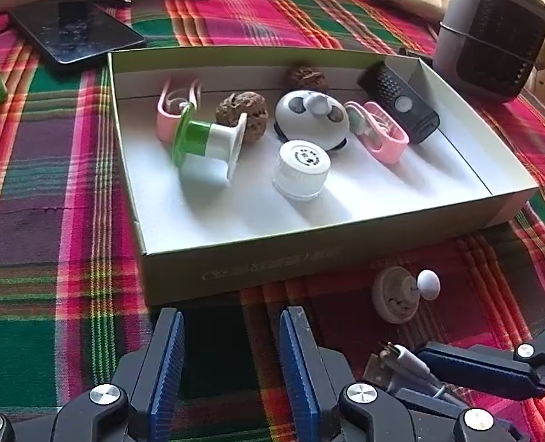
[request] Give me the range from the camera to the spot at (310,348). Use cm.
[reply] 10
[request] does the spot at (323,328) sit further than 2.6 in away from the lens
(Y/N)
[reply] Y
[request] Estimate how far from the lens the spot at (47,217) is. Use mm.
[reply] 161
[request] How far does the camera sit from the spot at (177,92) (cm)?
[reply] 22
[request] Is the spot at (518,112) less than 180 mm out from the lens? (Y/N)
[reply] N
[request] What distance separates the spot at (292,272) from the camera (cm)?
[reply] 16
